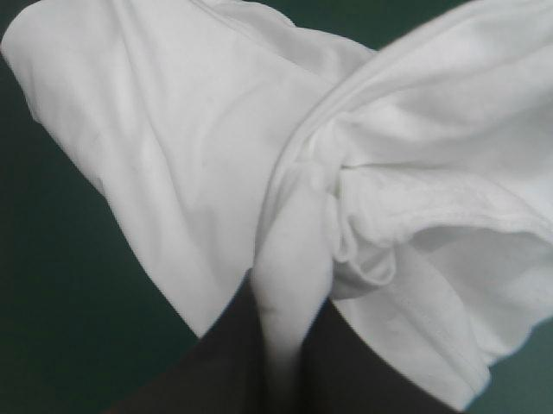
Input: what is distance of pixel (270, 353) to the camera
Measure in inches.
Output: 3.6
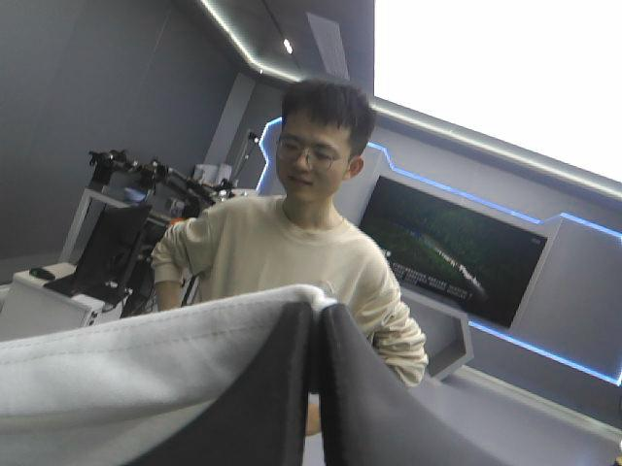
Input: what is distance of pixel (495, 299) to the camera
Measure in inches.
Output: 205.4
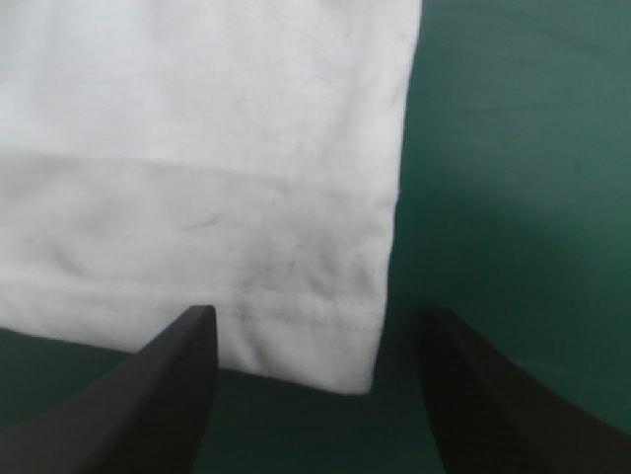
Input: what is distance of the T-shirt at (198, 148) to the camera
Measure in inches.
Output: 4.7
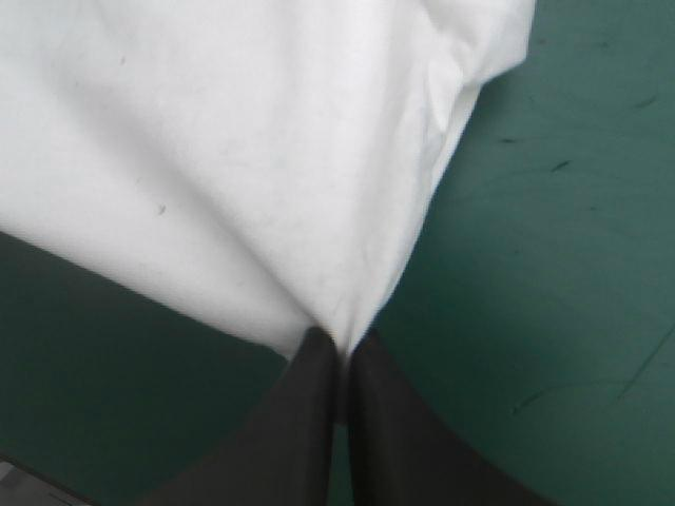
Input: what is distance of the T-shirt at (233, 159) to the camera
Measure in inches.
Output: 6.8
